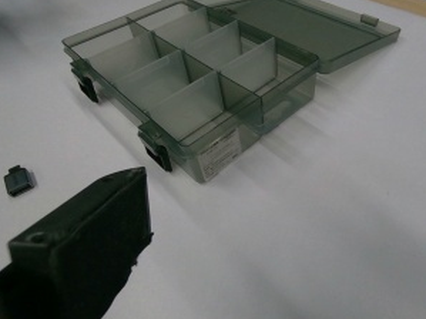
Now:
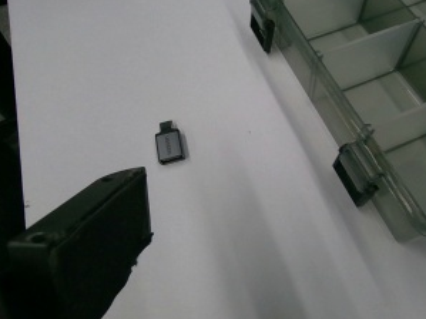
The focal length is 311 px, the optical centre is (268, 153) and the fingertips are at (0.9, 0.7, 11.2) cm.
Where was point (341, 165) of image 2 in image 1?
[147, 149]
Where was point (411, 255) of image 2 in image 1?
[212, 189]
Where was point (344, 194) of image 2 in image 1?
[160, 170]
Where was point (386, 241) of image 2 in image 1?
[194, 187]
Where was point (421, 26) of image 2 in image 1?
[183, 53]
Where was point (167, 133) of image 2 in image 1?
[15, 172]
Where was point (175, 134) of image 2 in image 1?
[22, 172]
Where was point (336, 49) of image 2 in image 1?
[125, 77]
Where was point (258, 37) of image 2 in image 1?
[87, 95]
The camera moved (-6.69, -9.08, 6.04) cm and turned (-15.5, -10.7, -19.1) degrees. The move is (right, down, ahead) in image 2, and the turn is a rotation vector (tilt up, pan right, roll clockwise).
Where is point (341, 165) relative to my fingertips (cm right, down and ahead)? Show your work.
Same point in image 1: (147, 149)
Lens distortion: small
With the camera's turn undone = (147, 149) rotated by (15.5, 10.7, 19.1) degrees = (226, 35)
Disparity in y = 35 - 165 = -130 px
Pixels from centre = 35 - 153 = -118 px
Depth = (focal length * move down - pixels from centre * move ahead) / disparity = (311 * (-9.08) - (-118) * 6.04) / (-130) = (-2823.88 - (-712.72)) / (-130) = -2111.16 / (-130) = 16.2 cm
Right of the camera = (x - centre x) * depth / focal length = (341 - 268) * 16.2 / 311 = 3.8 cm
Down from the camera = (y - centre y) * depth / focal length = (165 - 153) * 16.2 / 311 = 0.6 cm
From the fingertips = (right, down, depth) - fingertips = (3.8, 0.6, 16.2) - (0.9, 0.7, 11.2) = (2.9, -0.1, 5.0) cm
Between the fingers? no
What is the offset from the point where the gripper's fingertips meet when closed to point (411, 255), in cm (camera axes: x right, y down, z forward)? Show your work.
Same point in image 1: (212, 189)
Lens distortion: small
With the camera's turn undone = (212, 189) rotated by (15.5, 10.7, 19.1) degrees = (275, 95)
Disparity in y = 95 - 255 = -160 px
Pixels from centre = 95 - 153 = -58 px
Depth = (focal length * move down - pixels from centre * move ahead) / disparity = (311 * (-9.08) - (-58) * 6.04) / (-160) = (-2823.88 - (-350.32)) / (-160) = -2473.56 / (-160) = 15.5 cm
Right of the camera = (x - centre x) * depth / focal length = (411 - 268) * 15.5 / 311 = 7.1 cm
Down from the camera = (y - centre y) * depth / focal length = (255 - 153) * 15.5 / 311 = 5.1 cm
From the fingertips = (right, down, depth) - fingertips = (7.1, 5.1, 15.5) - (0.9, 0.7, 11.2) = (6.2, 4.4, 4.3) cm
Between the fingers? no
